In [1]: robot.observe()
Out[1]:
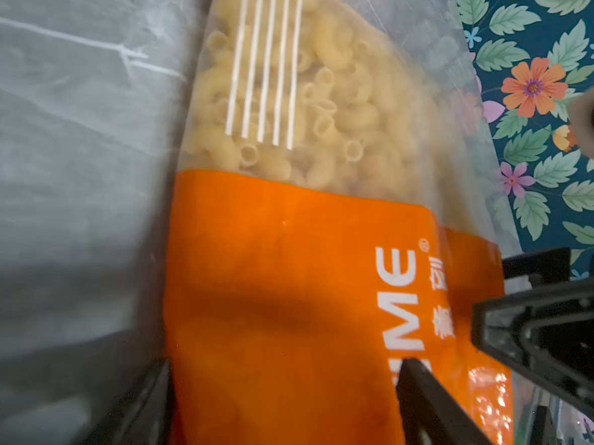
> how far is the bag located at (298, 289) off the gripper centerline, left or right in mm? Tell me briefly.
3 mm right.
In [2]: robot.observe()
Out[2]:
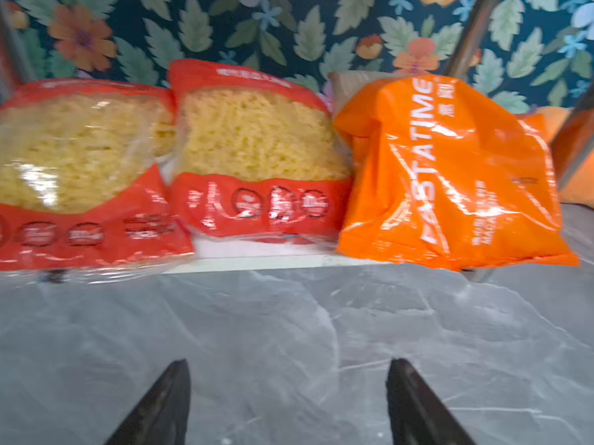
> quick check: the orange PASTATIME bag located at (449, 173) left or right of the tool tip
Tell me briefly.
I'm going with right.
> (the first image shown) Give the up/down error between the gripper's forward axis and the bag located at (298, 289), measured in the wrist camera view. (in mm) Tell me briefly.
It's 13 mm up.
